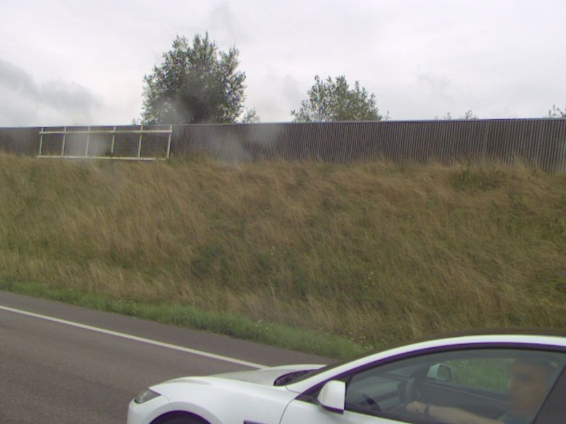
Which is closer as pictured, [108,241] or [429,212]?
[429,212]

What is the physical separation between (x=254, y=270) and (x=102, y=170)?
1456cm

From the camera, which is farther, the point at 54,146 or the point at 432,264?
the point at 54,146

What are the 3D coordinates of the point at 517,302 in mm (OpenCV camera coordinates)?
(6179, 2306, 16136)

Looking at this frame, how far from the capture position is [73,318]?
43.5 feet

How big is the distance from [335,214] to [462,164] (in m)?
6.31

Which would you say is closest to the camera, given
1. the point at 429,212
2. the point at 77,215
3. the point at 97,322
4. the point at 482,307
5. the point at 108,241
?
the point at 97,322

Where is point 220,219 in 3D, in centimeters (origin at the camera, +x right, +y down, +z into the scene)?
(-247, 28, 2392)

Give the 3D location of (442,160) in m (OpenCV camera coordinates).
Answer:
(6.44, -1.96, 25.26)

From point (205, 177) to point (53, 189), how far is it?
29.3ft

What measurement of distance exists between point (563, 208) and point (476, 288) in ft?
16.2

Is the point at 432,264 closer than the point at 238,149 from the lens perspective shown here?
Yes

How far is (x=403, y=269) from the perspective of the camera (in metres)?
18.7

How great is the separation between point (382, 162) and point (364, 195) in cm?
266

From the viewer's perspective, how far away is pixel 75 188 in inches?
1197

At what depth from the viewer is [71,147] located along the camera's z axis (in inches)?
1424

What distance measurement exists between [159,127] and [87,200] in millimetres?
6465

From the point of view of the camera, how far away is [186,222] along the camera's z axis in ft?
79.5

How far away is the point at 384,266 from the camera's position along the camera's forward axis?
19.1 metres

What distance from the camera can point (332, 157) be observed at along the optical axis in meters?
27.6

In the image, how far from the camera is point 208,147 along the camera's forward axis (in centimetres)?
3112

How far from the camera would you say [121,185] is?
94.2 ft

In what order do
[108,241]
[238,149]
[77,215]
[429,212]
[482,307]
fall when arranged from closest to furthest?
[482,307]
[429,212]
[108,241]
[77,215]
[238,149]
